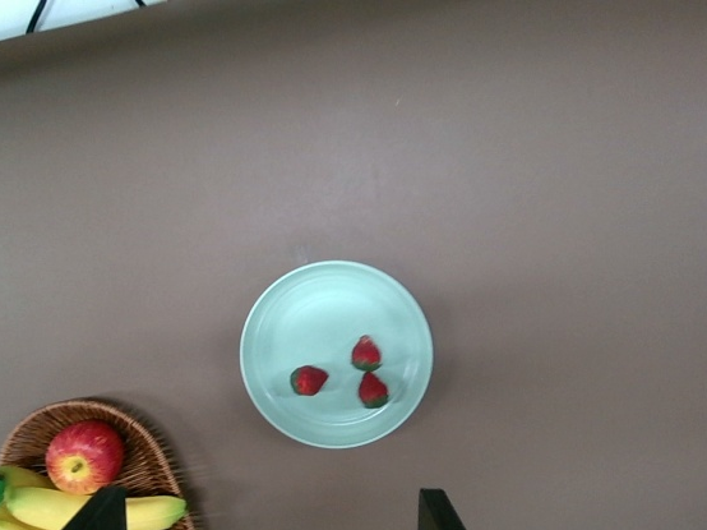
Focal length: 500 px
Prompt: Could the robot's hand more easily wrap fully around the red apple seen at <84, 454> than around the plate seen at <314, 313>?
A: no B: yes
Response: B

Prompt: If the goal is to get the brown woven basket seen at <149, 473> farther from the photo's vertical midline, should I tap its left or right side?
A: right B: left
Response: A

Prompt: If this photo were cropped to just its left half, would most of the brown woven basket seen at <149, 473> survive the crop?
A: yes B: no
Response: A

